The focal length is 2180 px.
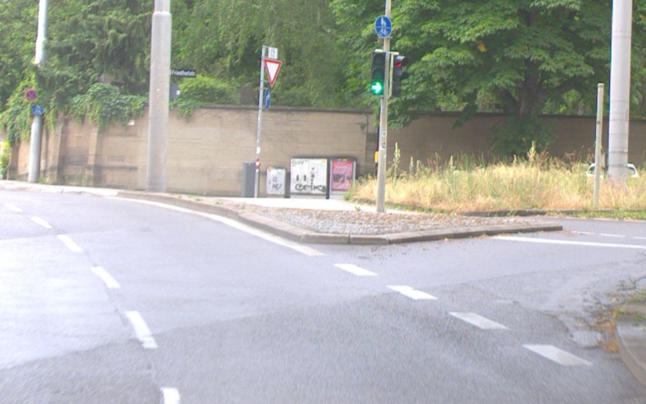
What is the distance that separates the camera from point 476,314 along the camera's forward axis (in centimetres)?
2069

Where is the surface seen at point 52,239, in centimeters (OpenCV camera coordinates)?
(-358, 50, 2874)

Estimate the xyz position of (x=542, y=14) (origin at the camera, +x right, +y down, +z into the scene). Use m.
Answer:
(6.95, -5.90, 68.93)

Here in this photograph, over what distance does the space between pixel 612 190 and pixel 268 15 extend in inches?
987

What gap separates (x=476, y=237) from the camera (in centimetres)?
3156

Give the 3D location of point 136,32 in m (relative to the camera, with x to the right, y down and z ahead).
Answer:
(-5.86, -5.30, 68.42)

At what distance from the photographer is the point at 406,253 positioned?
92.6 feet

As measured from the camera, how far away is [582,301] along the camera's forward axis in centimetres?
2208

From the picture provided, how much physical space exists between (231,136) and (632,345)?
50.3 m

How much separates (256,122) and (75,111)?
6711mm

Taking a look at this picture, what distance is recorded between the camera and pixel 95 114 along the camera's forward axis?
69361mm

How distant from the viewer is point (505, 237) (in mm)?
31602

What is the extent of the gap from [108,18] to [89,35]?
2.02 m

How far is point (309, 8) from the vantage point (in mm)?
68469

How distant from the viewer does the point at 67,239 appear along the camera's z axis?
2893 cm

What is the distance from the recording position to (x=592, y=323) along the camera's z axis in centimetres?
1977

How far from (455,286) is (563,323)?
11.5ft
